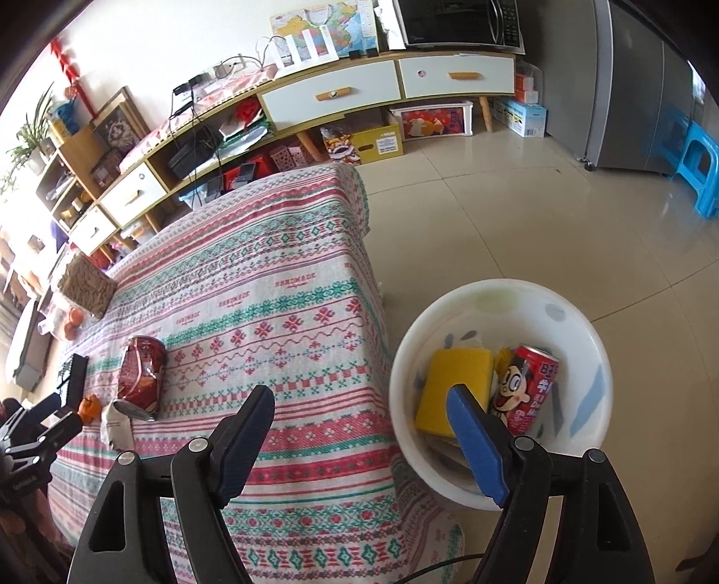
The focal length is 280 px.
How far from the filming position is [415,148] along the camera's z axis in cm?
92.3

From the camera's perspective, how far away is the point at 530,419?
0.720 feet

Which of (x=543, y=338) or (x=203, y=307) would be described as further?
(x=203, y=307)

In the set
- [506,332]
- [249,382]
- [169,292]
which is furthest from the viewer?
[169,292]

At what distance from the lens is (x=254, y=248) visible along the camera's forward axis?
299 millimetres

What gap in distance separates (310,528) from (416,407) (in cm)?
12.7

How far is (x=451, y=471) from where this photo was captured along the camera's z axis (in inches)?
7.04

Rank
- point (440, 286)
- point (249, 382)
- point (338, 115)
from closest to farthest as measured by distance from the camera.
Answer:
point (249, 382) → point (440, 286) → point (338, 115)

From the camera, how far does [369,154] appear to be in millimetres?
889

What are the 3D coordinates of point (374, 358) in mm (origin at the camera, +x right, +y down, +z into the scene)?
(10, 34, 220)

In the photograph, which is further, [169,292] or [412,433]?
[169,292]

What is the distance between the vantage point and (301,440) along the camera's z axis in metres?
0.186

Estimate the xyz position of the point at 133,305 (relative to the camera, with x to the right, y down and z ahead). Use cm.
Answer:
(-35.8, -1.7, 32.5)

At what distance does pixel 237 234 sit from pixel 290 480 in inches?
11.62

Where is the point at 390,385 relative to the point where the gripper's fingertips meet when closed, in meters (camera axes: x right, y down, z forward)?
(0.021, 0.016, 0.074)

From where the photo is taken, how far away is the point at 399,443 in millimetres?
180

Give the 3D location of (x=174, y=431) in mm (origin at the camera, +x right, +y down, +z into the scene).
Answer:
(-181, 111, 205)

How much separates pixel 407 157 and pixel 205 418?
1017 mm

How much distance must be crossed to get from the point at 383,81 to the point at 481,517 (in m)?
1.216

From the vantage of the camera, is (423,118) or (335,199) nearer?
(335,199)

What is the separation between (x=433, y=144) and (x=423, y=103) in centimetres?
18.0

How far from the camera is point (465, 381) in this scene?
23.0cm

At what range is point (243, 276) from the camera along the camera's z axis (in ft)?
0.914

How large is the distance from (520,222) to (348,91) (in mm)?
710

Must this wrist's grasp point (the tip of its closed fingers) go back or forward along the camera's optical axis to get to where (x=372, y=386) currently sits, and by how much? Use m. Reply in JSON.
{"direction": "forward", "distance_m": 0.073}

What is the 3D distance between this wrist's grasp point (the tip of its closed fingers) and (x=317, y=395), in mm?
84

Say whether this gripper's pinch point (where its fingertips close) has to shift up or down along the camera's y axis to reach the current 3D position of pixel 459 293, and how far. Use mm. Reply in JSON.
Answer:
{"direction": "up", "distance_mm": 56}
